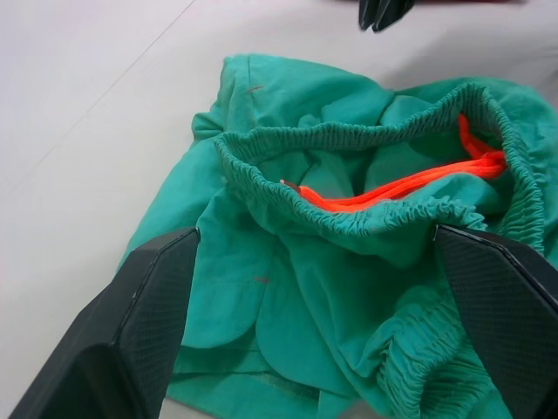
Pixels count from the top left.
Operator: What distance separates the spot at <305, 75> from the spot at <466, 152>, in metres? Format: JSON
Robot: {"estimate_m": 0.101}
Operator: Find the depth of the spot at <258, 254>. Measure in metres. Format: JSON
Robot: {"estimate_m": 0.167}
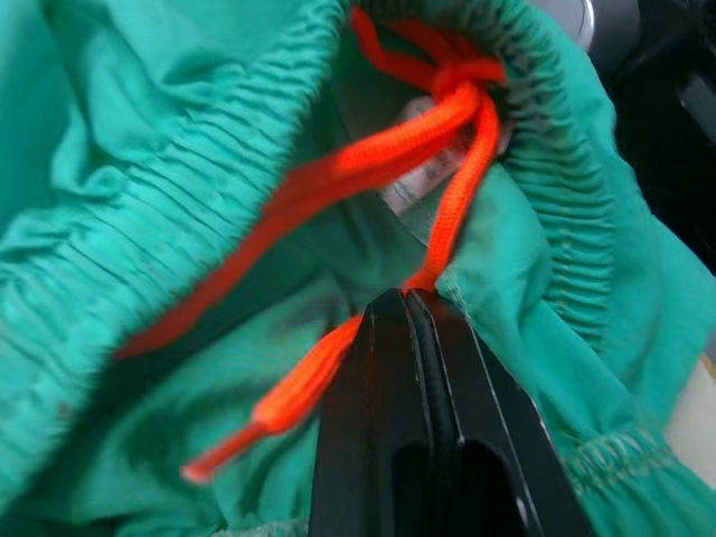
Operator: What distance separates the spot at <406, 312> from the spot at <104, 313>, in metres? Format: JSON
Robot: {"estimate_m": 0.049}
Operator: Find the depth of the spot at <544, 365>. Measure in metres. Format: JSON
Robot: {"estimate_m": 0.094}
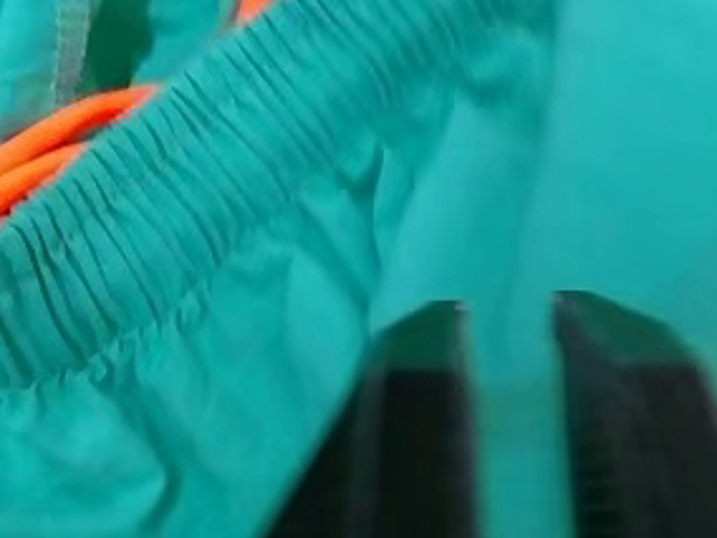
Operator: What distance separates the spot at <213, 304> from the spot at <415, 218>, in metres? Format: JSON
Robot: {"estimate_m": 0.033}
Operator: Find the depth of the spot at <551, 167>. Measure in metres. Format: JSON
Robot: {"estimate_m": 0.144}
